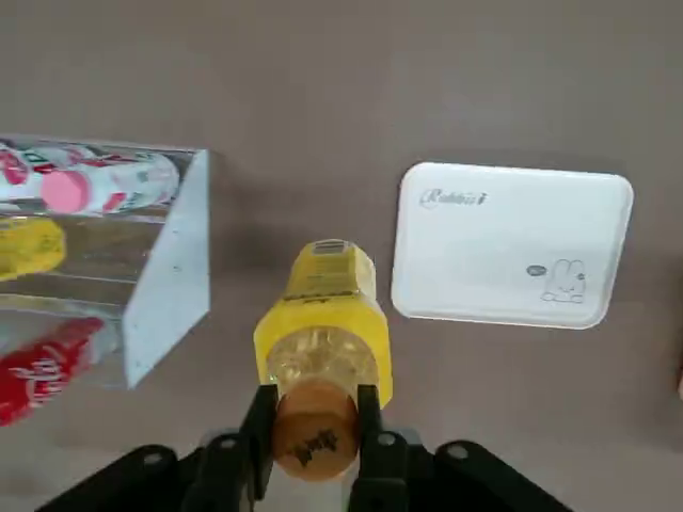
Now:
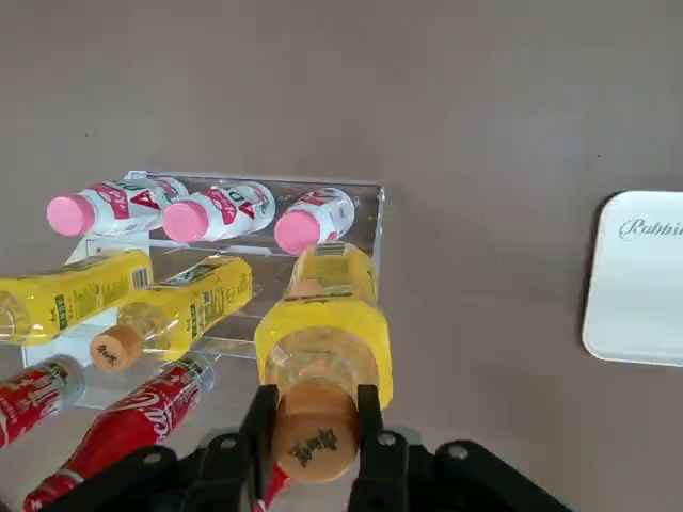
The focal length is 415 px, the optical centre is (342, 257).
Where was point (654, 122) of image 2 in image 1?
[445, 99]
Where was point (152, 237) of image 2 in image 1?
out of view
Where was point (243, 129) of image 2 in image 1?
[66, 92]
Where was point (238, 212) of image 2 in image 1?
[32, 173]
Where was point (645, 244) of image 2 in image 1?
[444, 212]
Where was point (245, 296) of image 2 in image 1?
[52, 256]
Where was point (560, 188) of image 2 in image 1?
[368, 158]
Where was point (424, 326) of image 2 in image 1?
[253, 288]
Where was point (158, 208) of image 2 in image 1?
out of view
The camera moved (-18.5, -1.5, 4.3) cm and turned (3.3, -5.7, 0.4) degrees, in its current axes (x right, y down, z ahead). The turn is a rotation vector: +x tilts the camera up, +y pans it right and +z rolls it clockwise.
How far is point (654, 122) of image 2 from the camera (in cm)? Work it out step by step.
In image 1: (445, 99)
Lens distortion: small
Corrected for the turn = (445, 99) rotated by (-3.3, 5.7, -0.4) degrees = (486, 121)
Shift in x = 486 - 654 = -168 px
Pixels from centre = 486 - 342 = 144 px
Depth = (focal length · move right - pixels from centre · move ahead) / shift = (415 · (-18.5) - 144 · 4.3) / (-168) = (-7677.5 - 619.2) / (-168) = -8296.7 / (-168) = 49.4 cm
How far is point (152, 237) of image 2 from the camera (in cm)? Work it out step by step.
In image 1: out of view, so can't triangulate
Depth ≈ 57.2 cm
